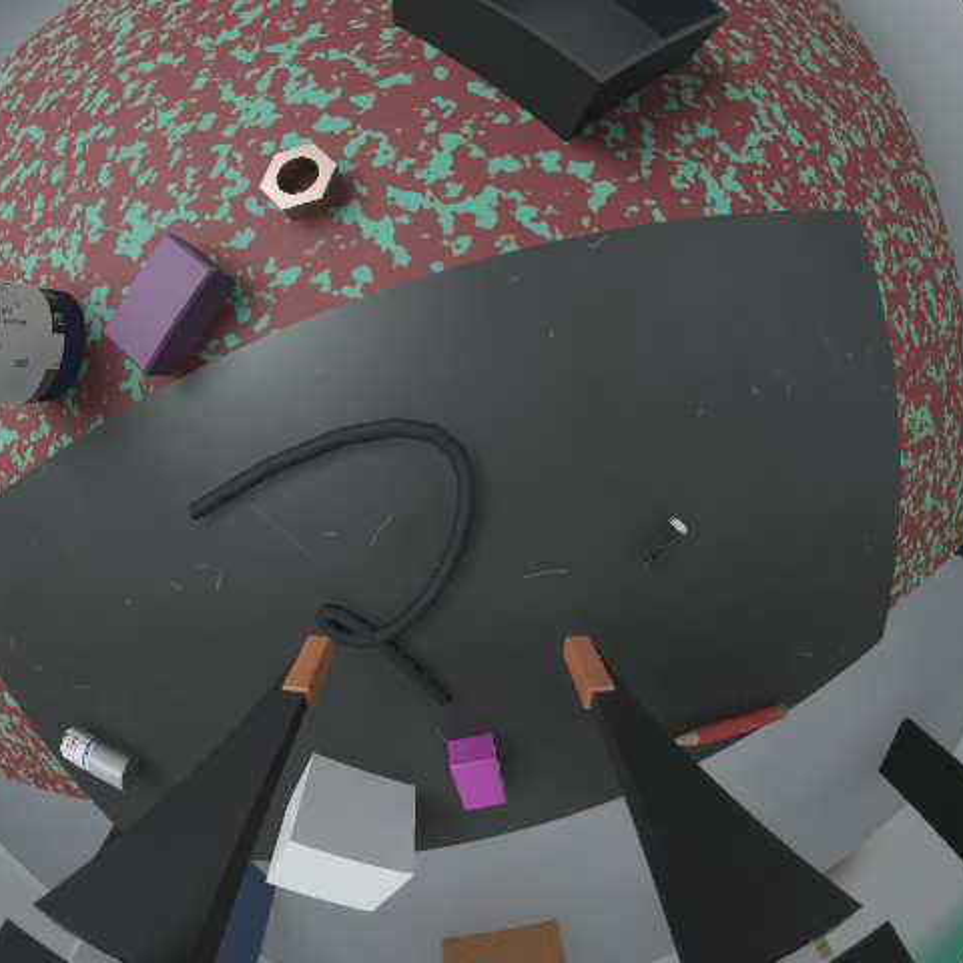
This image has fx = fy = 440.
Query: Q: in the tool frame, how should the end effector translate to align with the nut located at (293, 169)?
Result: I'd say 0.059 metres left and 0.164 metres up.
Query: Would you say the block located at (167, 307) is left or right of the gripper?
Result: Left.
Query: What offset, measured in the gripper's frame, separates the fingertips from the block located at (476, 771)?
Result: That's 0.013 metres right, 0.093 metres down and 0.029 metres forward.
